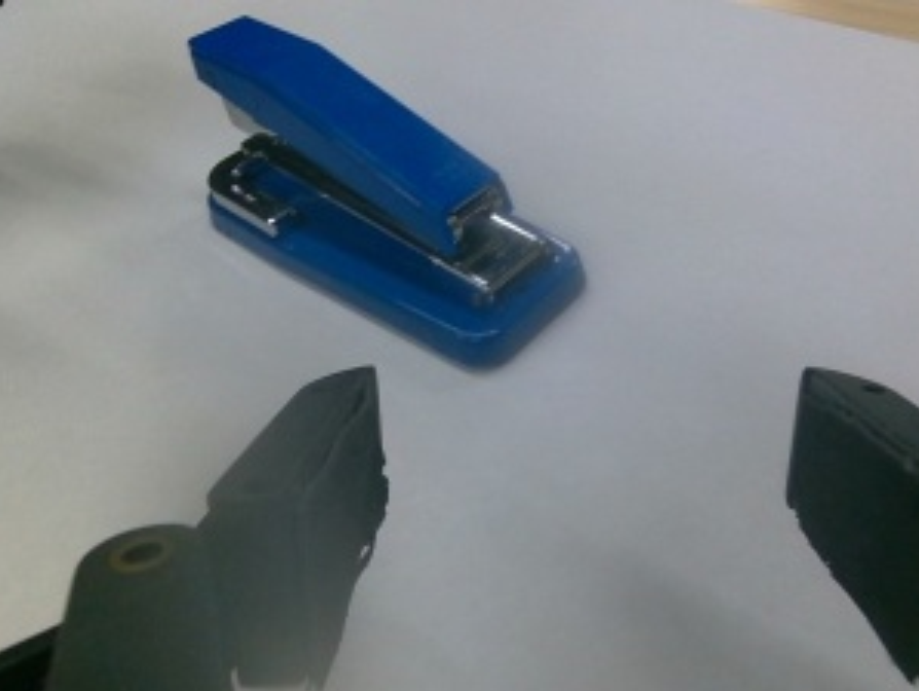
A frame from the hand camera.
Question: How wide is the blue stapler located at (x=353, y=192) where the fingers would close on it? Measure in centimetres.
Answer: 5.9cm, roughly.

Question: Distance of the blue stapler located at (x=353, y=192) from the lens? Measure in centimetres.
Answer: Around 19.8cm.

